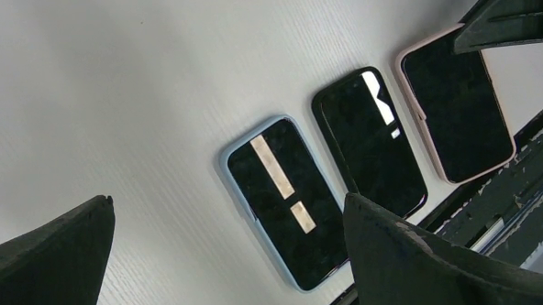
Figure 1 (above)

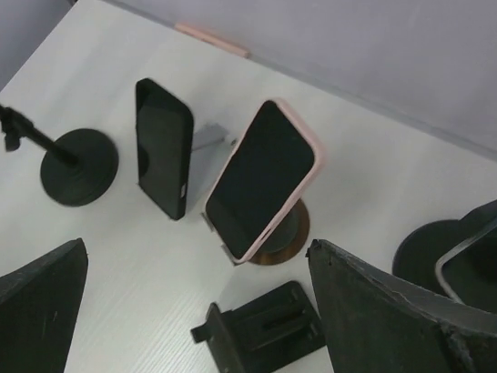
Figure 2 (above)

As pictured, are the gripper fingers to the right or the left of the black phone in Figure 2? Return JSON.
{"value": "right"}
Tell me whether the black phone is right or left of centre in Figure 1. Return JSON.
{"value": "right"}
